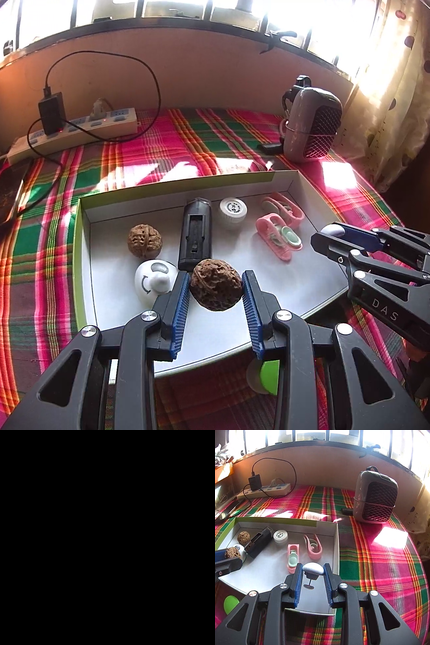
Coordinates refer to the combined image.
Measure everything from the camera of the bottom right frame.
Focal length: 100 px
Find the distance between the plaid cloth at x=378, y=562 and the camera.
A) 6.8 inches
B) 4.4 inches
A) 6.8 inches
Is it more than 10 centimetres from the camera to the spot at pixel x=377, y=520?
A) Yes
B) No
A) Yes
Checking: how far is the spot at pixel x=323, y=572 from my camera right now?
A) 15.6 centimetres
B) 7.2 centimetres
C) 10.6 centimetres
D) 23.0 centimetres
C) 10.6 centimetres
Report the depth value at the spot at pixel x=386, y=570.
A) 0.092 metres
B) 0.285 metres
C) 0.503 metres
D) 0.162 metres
D) 0.162 metres
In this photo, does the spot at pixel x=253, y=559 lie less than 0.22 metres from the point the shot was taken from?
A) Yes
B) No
A) Yes
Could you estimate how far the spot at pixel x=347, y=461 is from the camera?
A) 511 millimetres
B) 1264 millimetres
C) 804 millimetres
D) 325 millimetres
D) 325 millimetres
